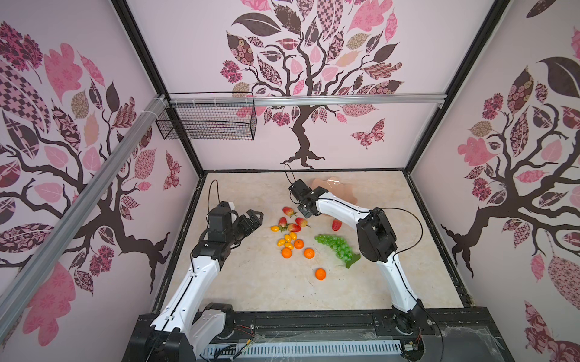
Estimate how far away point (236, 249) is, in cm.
71.7
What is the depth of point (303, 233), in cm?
98.9
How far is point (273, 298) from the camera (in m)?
0.817
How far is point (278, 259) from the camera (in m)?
0.912
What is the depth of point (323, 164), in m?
1.243
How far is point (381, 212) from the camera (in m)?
0.602
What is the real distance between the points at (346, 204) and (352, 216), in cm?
5.3
